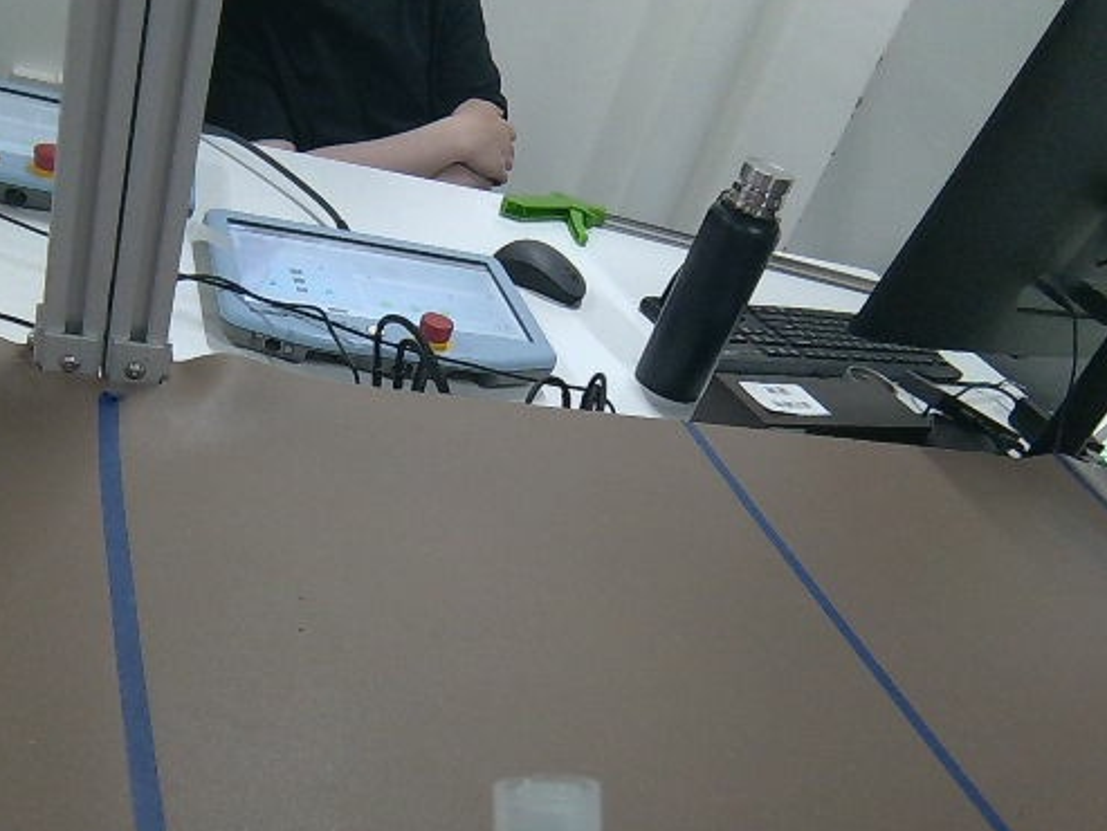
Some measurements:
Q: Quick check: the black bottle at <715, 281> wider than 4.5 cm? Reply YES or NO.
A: YES.
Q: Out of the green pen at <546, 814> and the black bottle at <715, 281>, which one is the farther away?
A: The black bottle is farther.
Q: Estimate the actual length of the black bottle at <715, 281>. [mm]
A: Around 231 mm long.
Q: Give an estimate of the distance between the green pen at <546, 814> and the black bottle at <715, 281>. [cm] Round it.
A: Approximately 87 cm.
